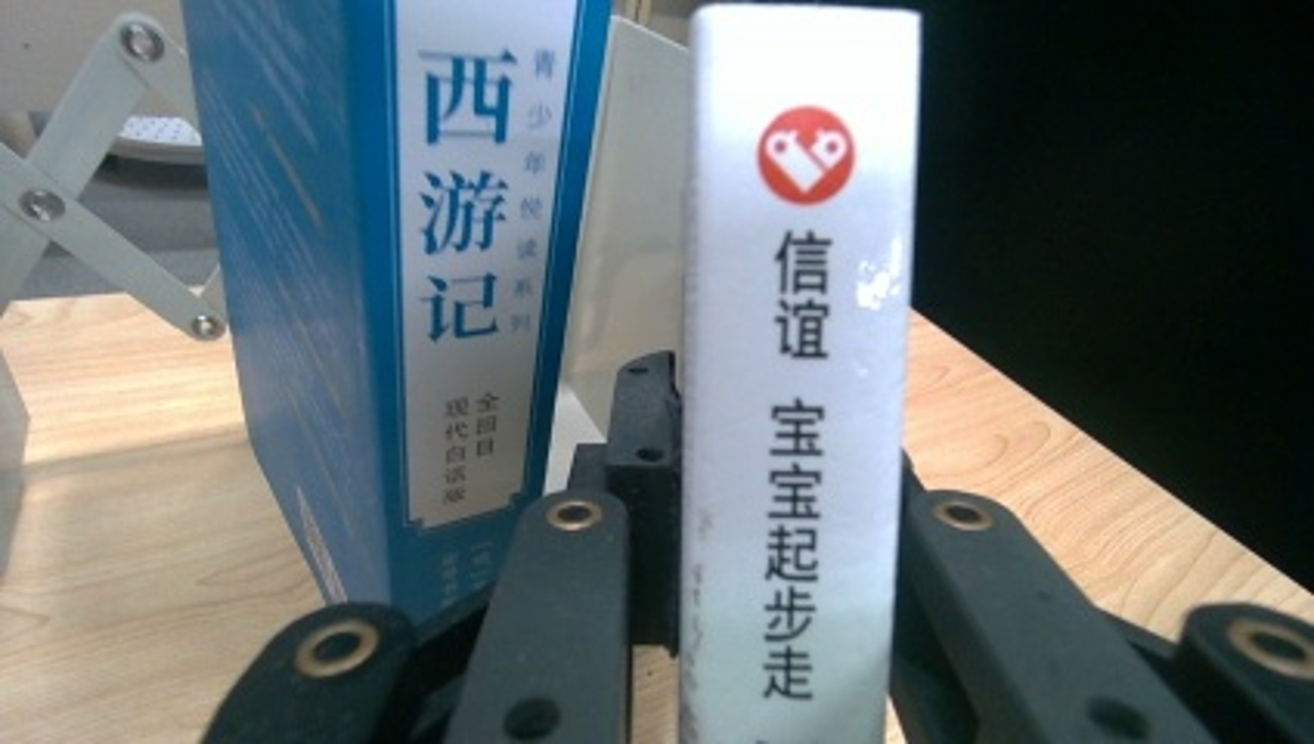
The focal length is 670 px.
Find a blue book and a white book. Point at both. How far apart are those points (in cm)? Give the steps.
Blue book: pixel (398, 113), depth ≈ 7.2 cm
White book: pixel (804, 69), depth ≈ 5.6 cm
Gap across the image ≈ 4.0 cm
Depth gap = 7.2 − 5.6 = 1.6 cm
Total distance = √(gap across the image² + depth gap²) = √(4.0² + 1.6²) = 4.3 cm
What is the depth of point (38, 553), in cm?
21.5
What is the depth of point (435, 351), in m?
0.091
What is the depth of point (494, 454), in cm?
10.8
